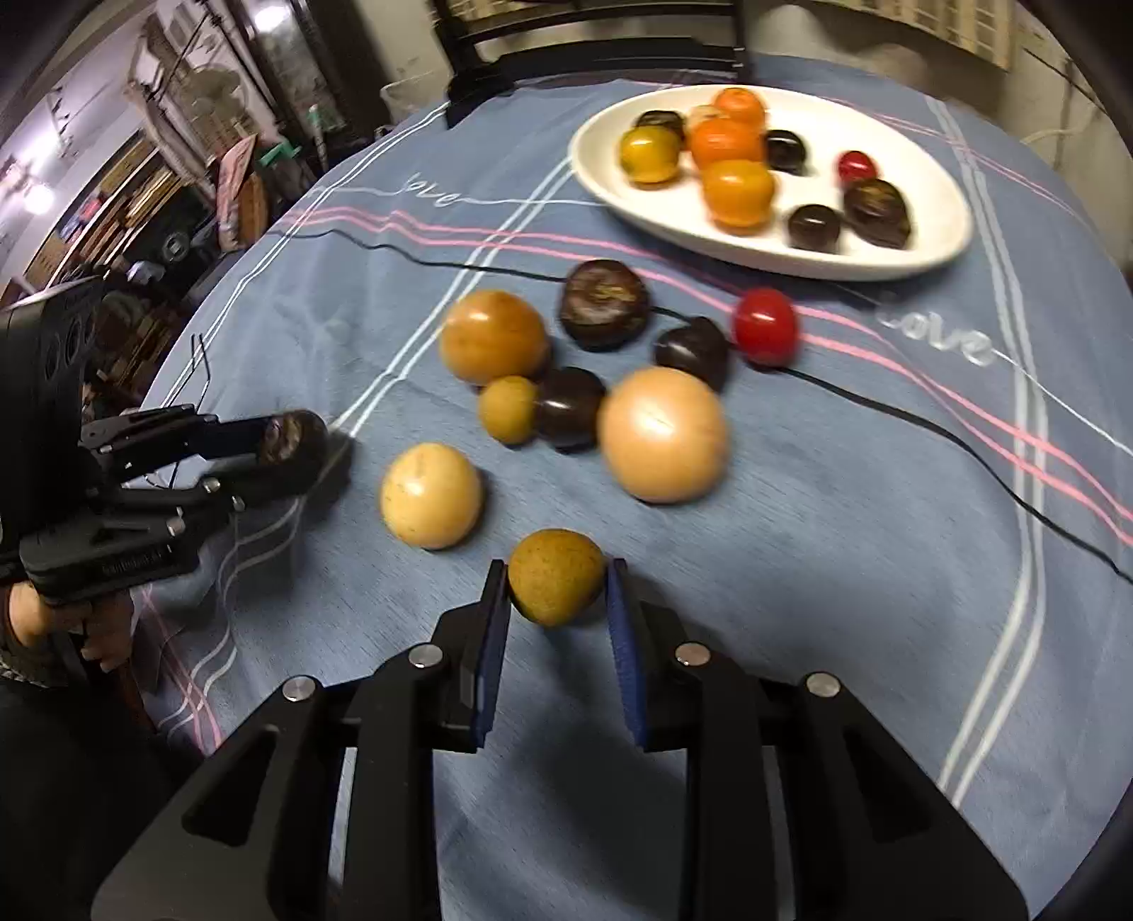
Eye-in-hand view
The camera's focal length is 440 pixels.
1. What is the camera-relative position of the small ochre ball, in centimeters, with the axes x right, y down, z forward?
-2.0, -2.0, 16.3
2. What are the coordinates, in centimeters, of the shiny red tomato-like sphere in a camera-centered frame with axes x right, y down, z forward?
7.6, -5.2, 14.6
